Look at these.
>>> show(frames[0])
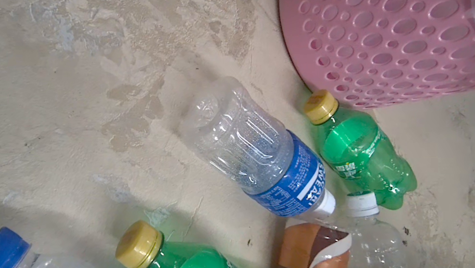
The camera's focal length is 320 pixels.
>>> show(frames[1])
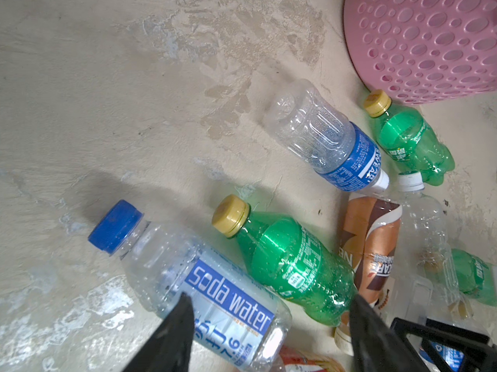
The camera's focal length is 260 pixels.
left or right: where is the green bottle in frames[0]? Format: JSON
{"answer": "right"}
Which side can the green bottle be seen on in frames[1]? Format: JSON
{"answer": "right"}
